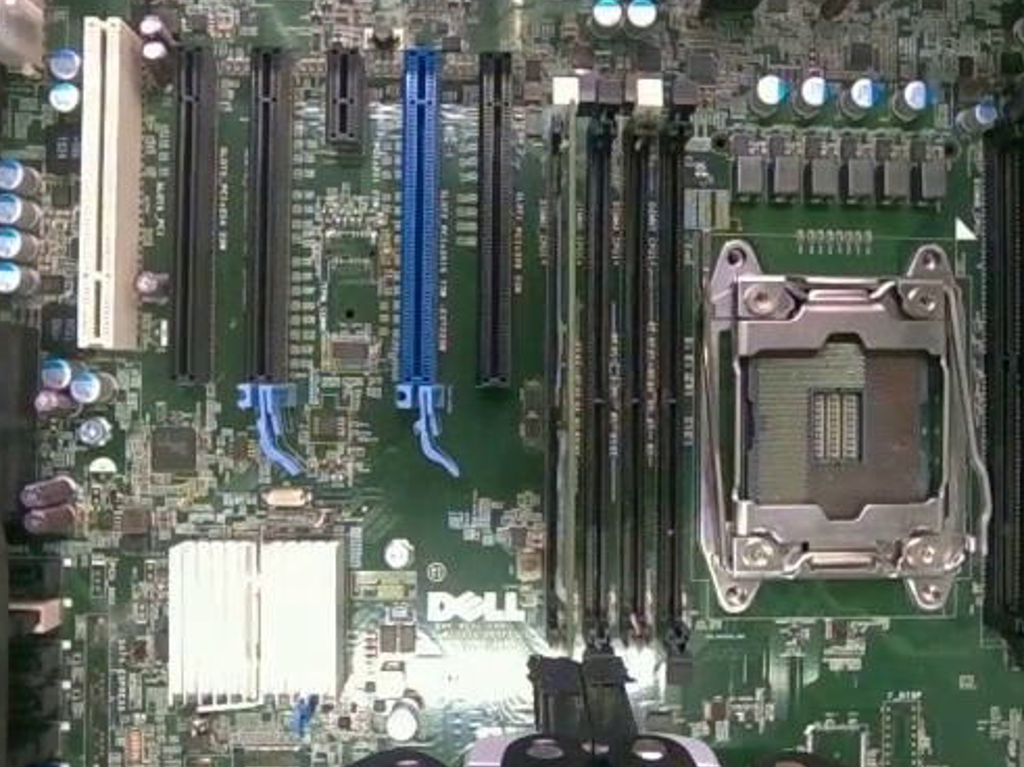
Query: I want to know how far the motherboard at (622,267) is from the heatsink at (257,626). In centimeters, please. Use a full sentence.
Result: The distance from the motherboard at (622,267) to the heatsink at (257,626) is 13.7 centimetres.
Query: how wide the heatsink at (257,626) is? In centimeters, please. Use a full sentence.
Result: The width across the heatsink at (257,626) works out to 4.5 centimetres.
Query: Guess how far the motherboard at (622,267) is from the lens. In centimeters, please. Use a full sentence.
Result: Measured from the camera, the motherboard at (622,267) is 22.8 centimetres away.
